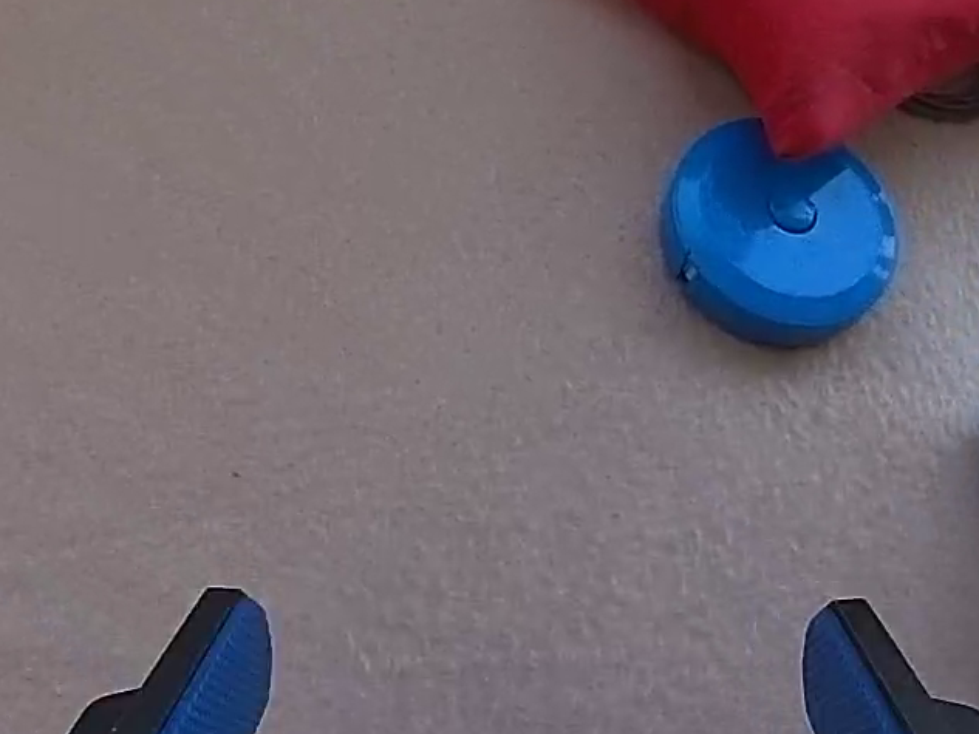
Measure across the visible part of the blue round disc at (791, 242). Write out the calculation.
Physical span ≈ 4.9 cm
Edges: (663, 200), (891, 276)
Apparent span = sqrt((891 - 663)^2 + (276 - 200)^2) = 240 px
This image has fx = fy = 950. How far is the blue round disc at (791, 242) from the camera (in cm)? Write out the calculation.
Distance = focal length * physical span / apparent span = 950 * 4.9 / 240 = 19.4 cm
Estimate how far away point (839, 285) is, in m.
0.181
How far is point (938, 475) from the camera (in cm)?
18.2
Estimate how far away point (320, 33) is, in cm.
21.0
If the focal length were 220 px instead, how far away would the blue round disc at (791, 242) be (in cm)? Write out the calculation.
Distance = focal length * physical span / apparent span = 220 * 4.9 / 240 = 4.5 cm
